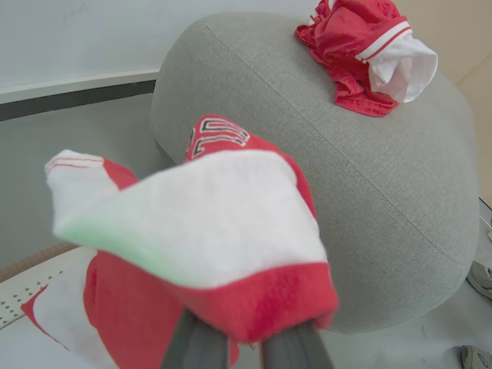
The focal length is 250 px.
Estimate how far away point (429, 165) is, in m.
0.334
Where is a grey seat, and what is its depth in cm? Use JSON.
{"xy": [370, 169], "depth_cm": 30.7}
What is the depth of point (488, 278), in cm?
81.0
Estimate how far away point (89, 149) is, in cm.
52.6
